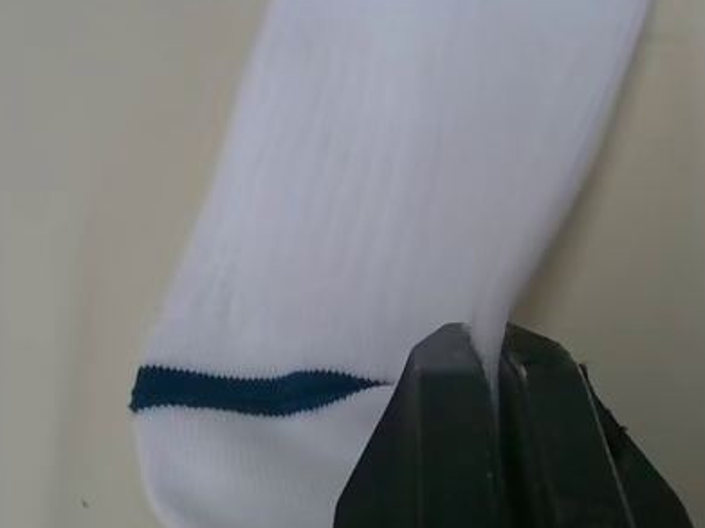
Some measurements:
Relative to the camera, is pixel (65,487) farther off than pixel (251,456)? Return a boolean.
true
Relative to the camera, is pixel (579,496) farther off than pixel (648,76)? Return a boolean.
false
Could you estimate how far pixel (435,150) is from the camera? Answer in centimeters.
12.0
